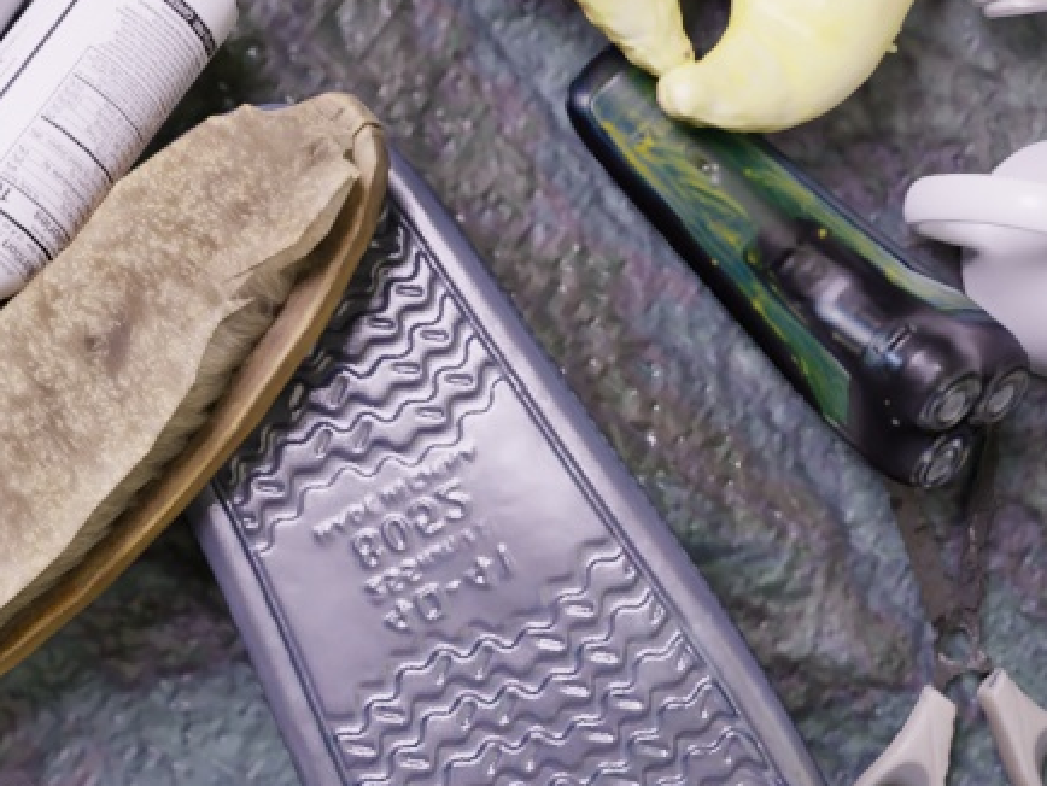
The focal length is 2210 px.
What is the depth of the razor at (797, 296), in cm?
60.6
